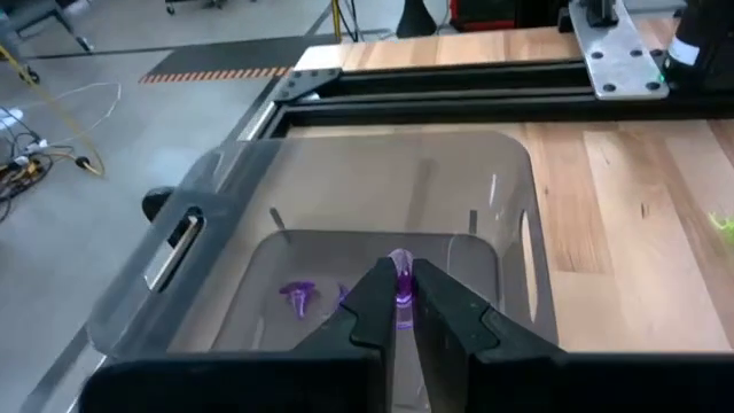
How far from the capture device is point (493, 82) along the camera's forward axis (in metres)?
0.350

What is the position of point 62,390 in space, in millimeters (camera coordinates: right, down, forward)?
(-987, 579, 1179)

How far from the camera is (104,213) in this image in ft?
5.719

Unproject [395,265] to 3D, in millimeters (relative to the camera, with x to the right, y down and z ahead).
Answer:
(7, 15, 101)

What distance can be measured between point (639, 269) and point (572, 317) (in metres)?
0.053

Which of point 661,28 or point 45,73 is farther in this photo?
point 45,73

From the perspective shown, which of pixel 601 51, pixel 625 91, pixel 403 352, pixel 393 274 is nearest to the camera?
pixel 393 274

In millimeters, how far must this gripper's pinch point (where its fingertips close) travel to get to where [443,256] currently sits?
143

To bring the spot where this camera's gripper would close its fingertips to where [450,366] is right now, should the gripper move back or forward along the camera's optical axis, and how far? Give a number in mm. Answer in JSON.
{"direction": "back", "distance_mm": 42}

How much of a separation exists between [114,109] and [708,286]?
304.2cm

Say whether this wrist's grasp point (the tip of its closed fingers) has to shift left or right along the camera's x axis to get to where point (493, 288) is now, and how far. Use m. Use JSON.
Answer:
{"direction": "right", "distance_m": 0.065}

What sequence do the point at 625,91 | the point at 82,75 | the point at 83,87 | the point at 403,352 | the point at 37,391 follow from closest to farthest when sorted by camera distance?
the point at 403,352, the point at 625,91, the point at 37,391, the point at 83,87, the point at 82,75

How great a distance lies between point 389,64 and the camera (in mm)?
420

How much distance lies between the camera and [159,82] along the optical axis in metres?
2.608

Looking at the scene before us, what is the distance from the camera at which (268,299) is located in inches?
9.76

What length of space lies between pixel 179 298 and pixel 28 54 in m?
4.846

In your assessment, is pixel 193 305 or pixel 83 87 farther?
pixel 83 87

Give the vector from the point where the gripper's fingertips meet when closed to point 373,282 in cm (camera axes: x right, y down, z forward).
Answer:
(-0.9, -0.2, -2.3)

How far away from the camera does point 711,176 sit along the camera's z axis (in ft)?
0.819

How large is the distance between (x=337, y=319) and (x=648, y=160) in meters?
0.295

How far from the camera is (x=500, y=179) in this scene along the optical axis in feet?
0.680

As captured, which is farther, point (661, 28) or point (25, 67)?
point (25, 67)

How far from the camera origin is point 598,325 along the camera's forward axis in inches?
7.87

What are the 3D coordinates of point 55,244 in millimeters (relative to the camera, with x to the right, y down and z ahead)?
(-1420, 158, 1657)

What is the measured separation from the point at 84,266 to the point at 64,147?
45.26 inches

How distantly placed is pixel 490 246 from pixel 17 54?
182.51 inches

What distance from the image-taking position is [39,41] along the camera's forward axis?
3.668 meters
